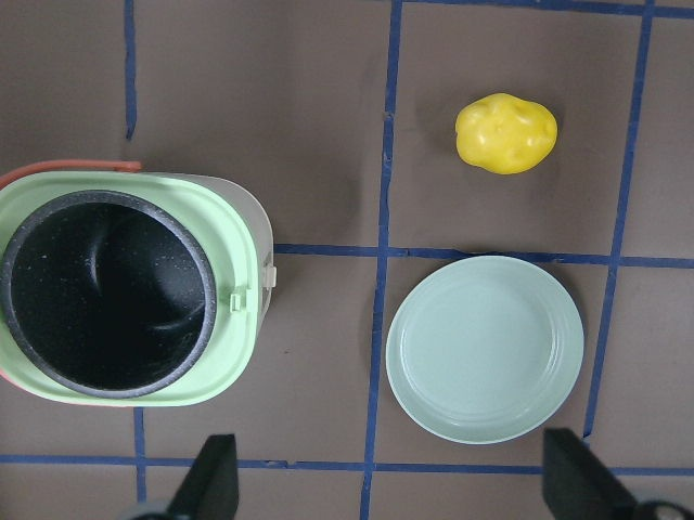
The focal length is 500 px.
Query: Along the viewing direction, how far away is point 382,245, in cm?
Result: 49.8
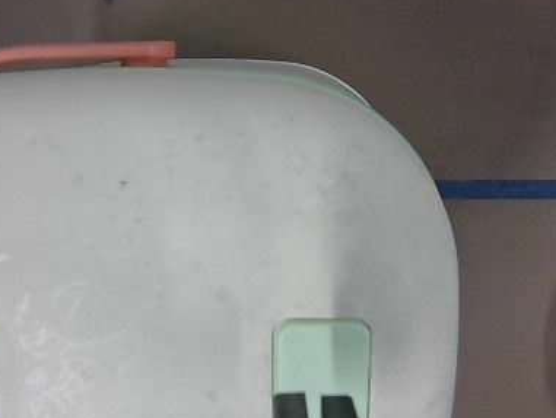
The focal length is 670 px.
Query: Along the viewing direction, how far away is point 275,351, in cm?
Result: 17.5
